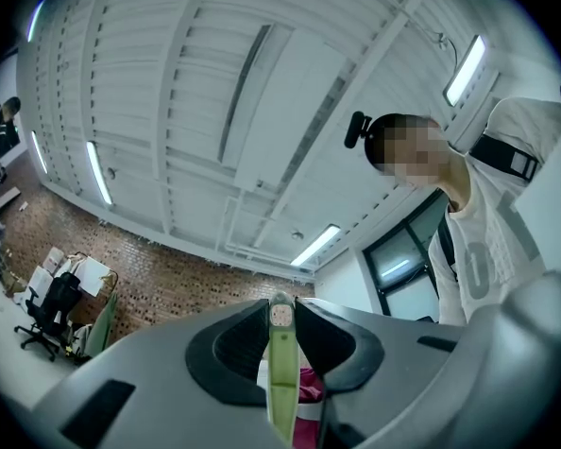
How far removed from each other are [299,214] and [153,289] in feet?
9.195

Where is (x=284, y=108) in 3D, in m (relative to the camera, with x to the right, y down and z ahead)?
(0.039, -1.036, 1.079)

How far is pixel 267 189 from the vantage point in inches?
81.14

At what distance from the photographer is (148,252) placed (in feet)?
6.838

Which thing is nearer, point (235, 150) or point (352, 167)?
point (235, 150)

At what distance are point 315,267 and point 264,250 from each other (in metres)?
1.223

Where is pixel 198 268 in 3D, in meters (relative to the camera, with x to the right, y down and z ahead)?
(-1.535, 0.830, 2.401)

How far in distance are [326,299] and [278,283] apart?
109.3 centimetres

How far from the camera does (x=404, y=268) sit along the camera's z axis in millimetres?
1835

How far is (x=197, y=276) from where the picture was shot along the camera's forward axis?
230.3 centimetres

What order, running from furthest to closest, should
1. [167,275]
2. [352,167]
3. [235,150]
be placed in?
1. [167,275]
2. [352,167]
3. [235,150]

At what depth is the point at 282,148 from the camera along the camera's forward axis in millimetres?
1343

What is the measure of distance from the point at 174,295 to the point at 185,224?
137.2cm

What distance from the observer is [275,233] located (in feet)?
9.020

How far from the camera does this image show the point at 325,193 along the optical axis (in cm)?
209.1

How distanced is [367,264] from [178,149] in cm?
366.7

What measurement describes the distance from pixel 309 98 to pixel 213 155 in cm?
130.2

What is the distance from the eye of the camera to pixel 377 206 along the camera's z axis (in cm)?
222.2

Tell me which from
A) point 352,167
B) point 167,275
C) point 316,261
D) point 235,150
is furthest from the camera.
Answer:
point 316,261

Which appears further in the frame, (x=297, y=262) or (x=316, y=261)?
(x=316, y=261)

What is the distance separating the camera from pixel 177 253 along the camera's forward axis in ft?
7.756

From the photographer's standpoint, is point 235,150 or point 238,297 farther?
point 238,297

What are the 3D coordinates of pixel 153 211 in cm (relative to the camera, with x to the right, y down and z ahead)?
(-250.4, -27.9, 227.4)
